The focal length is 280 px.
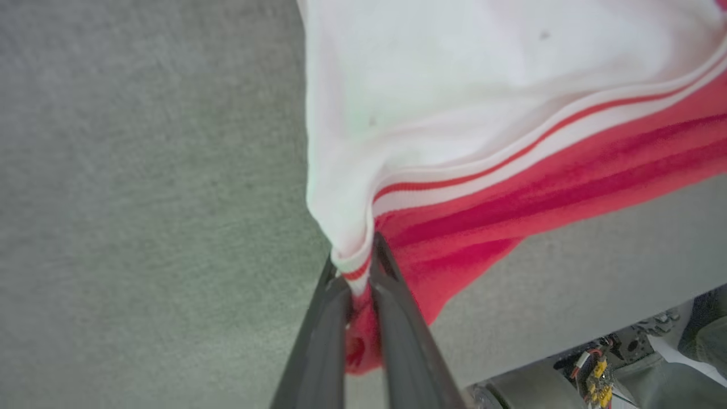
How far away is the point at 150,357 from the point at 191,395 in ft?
0.111

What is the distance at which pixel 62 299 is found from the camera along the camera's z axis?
0.117 metres

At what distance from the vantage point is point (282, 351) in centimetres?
14.7

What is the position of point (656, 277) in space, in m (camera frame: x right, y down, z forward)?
(0.194, 0.055, 0.173)

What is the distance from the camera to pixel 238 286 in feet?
0.425

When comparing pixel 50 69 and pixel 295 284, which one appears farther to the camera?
pixel 295 284

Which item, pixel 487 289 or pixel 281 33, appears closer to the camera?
pixel 281 33

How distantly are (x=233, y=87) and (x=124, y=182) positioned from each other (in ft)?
0.188

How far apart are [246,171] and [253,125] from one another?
0.019 m

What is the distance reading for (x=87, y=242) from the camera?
0.112 meters

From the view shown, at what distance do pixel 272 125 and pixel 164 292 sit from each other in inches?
3.59

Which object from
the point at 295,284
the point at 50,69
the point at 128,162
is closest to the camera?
the point at 50,69

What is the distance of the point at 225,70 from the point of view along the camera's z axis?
0.328 feet

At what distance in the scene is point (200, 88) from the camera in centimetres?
10.1

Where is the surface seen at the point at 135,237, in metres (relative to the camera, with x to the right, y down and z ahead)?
(-0.094, 0.018, 0.115)

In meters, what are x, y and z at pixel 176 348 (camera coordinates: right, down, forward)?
(-0.092, 0.077, 0.136)

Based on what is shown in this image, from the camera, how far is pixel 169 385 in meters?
0.144

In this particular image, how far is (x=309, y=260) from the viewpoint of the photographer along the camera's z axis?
13.0cm

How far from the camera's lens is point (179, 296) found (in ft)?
0.417

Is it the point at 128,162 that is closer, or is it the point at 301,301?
the point at 128,162

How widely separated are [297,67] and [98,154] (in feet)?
0.266

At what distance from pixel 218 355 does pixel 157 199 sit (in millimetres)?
87

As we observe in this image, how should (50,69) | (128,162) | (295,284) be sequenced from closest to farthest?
(50,69) < (128,162) < (295,284)
